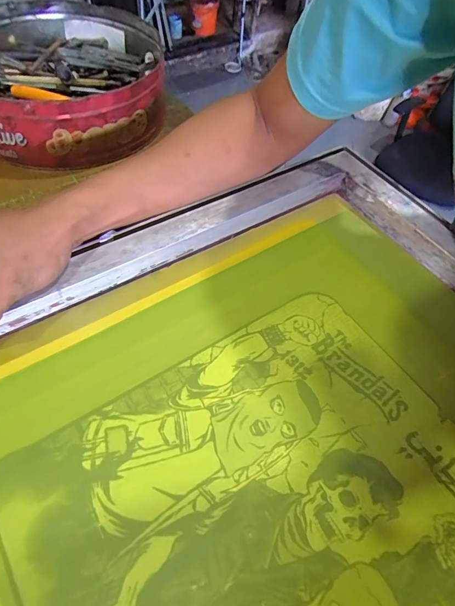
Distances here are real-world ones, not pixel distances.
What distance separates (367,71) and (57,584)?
41.5cm

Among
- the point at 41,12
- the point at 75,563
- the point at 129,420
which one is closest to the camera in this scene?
the point at 75,563

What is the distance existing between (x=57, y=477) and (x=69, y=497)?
16 mm

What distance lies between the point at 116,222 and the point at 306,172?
0.723 feet

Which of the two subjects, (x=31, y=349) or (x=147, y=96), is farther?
(x=147, y=96)

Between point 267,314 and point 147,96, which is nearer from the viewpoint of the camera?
point 267,314

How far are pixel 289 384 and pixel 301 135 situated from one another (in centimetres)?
25.1

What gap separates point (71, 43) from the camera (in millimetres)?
481

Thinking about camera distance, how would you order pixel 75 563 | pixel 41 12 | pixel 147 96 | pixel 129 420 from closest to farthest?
pixel 75 563, pixel 129 420, pixel 147 96, pixel 41 12

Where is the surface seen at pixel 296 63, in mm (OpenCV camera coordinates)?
(55, -198, 297)

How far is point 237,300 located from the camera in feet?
1.026

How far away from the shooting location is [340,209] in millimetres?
404

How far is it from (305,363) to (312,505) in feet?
0.352

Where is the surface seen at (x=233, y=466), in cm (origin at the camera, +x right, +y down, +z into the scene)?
(0.4, 11.9, 23.1)

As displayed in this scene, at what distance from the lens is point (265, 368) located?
278 mm

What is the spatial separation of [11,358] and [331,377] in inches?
10.32

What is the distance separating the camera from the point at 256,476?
0.230 metres

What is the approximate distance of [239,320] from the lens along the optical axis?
30.1cm

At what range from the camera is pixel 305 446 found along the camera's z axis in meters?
0.247

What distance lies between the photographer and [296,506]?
22.2cm

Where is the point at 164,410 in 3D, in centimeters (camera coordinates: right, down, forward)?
(-4.9, 8.4, 24.7)

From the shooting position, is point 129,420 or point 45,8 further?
point 45,8

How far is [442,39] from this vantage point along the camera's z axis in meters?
0.253
